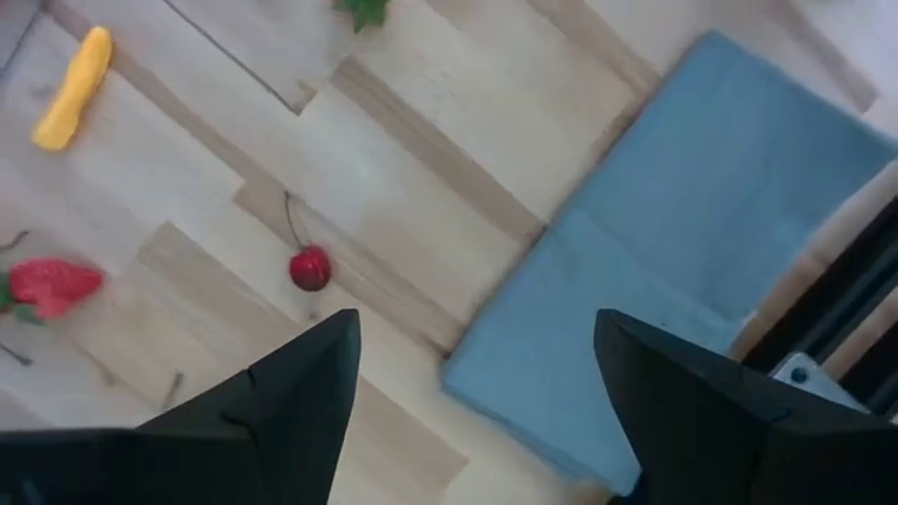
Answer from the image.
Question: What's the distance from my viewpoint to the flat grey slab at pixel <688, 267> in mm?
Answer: 247 mm

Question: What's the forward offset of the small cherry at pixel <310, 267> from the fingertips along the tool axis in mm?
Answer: 119 mm

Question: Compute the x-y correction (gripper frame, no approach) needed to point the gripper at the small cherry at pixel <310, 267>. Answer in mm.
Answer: 79 mm left, then 34 mm down

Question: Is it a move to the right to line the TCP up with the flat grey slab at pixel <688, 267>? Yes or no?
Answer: yes

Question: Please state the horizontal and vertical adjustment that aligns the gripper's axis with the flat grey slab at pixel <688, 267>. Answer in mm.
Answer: 121 mm right, then 39 mm down

